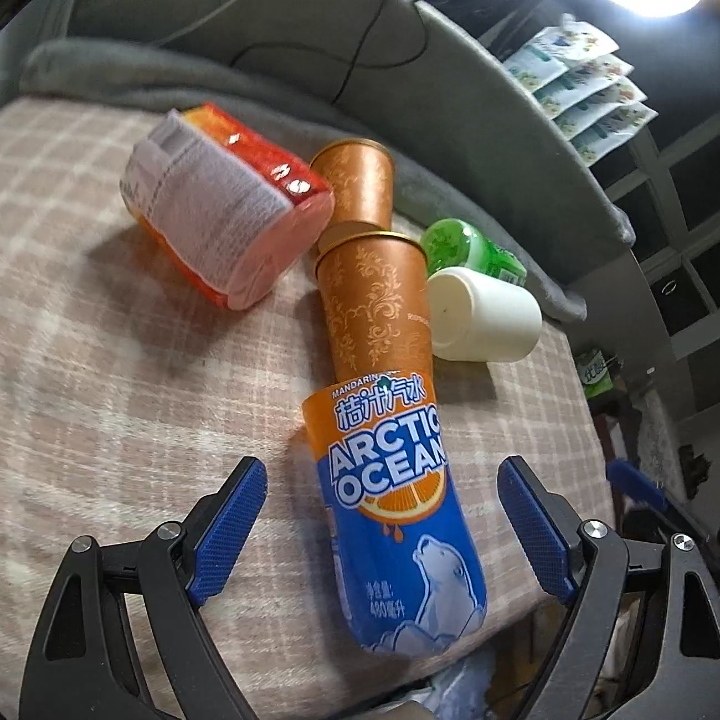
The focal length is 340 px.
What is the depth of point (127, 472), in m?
0.107
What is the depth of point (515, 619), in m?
0.199
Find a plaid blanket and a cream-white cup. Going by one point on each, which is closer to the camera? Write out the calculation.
Plaid blanket: at (105, 398), depth ≈ 11.2 cm
Cream-white cup: at (483, 318), depth ≈ 22.5 cm
Compare the depths: 11.2 < 22.5
Closer: plaid blanket
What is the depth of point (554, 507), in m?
0.083
